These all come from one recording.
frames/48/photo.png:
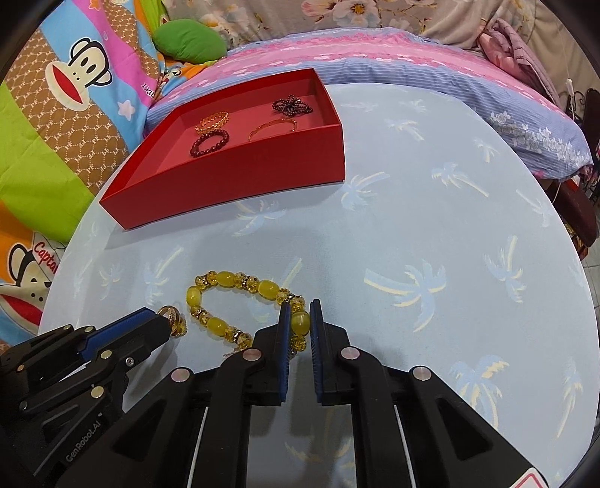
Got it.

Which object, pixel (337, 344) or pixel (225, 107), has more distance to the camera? pixel (225, 107)
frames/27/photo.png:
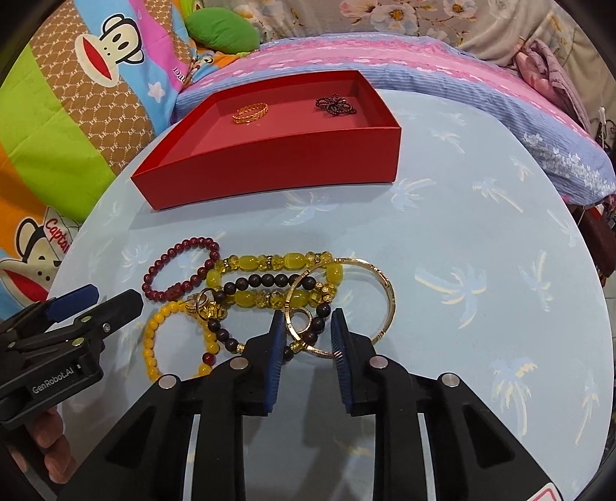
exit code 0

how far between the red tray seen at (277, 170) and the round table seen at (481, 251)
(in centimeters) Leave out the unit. 16.3
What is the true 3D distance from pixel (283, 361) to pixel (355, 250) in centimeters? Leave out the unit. 8.1
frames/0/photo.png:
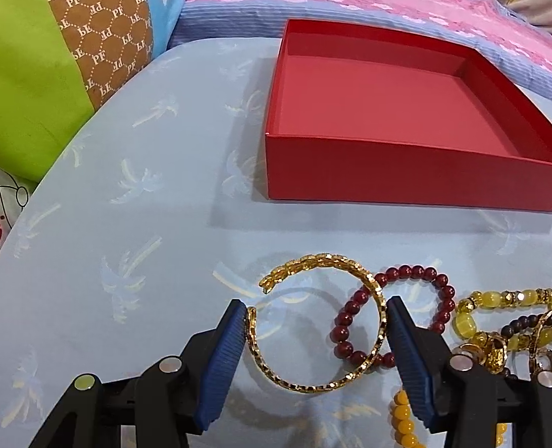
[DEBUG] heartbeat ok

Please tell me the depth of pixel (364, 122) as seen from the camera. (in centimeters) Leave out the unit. 24.4
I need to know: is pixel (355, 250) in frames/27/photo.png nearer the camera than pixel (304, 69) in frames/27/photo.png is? yes
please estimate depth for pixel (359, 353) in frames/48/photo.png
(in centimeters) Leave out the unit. 7.8
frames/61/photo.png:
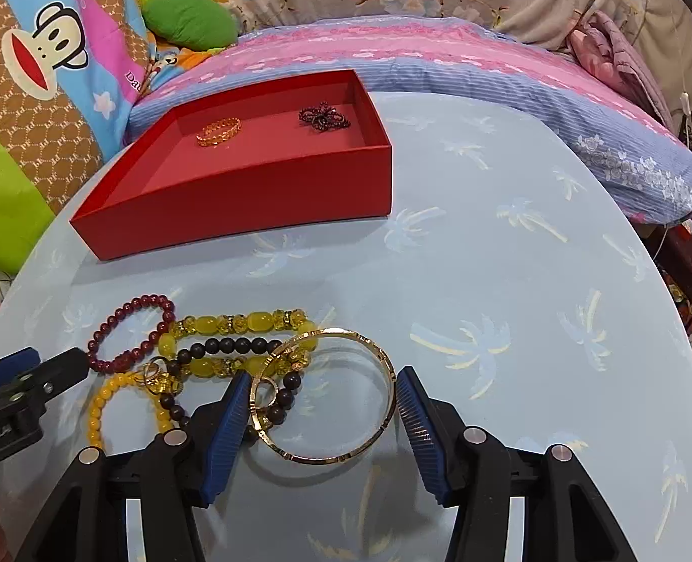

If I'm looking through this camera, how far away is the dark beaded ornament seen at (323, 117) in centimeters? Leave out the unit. 30.4
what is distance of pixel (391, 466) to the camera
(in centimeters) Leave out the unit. 10.9
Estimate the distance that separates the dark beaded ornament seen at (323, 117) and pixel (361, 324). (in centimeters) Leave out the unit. 25.1
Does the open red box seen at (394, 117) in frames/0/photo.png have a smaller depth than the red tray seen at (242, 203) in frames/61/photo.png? no
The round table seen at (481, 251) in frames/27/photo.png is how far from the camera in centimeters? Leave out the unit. 13.5
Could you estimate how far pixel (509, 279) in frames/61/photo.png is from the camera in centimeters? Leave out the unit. 16.1
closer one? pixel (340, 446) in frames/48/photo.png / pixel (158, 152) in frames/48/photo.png pixel (340, 446) in frames/48/photo.png
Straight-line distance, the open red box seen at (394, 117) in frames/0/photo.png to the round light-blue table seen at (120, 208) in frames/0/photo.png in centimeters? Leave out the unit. 23.3
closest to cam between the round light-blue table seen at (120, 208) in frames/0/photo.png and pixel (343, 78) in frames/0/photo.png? round light-blue table seen at (120, 208) in frames/0/photo.png
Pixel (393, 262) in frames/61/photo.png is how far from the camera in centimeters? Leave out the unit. 17.5
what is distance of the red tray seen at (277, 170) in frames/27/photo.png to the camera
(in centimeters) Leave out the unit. 17.4
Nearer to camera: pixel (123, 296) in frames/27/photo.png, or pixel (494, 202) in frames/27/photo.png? pixel (123, 296) in frames/27/photo.png
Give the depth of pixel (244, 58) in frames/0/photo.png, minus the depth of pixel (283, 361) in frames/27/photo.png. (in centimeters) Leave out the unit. 21.6
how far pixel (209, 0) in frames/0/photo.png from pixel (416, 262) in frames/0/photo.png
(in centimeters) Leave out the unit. 51.0
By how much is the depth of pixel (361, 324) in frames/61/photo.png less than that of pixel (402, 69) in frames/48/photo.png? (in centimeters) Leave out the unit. 15.3
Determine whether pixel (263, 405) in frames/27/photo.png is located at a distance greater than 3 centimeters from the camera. yes
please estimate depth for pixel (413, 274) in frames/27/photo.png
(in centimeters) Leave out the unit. 13.6
